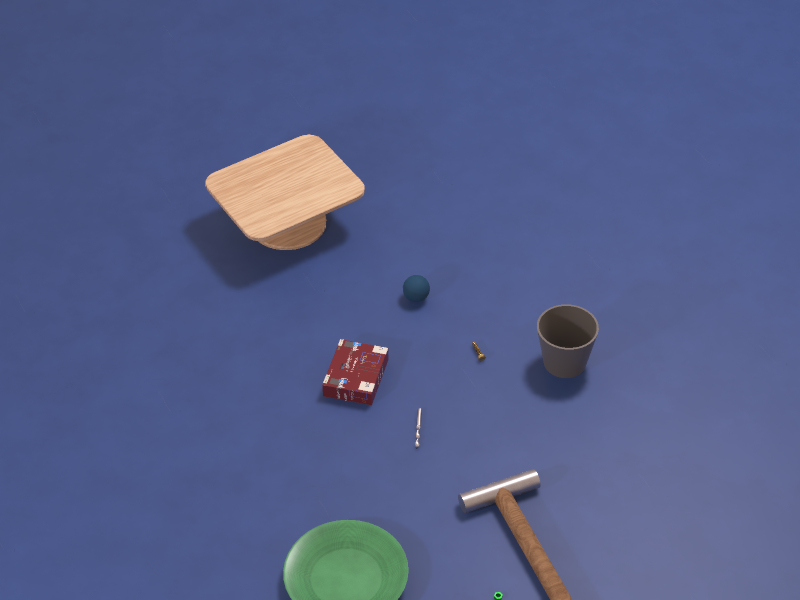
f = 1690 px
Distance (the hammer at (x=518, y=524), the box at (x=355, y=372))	0.35 metres
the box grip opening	0.08 metres
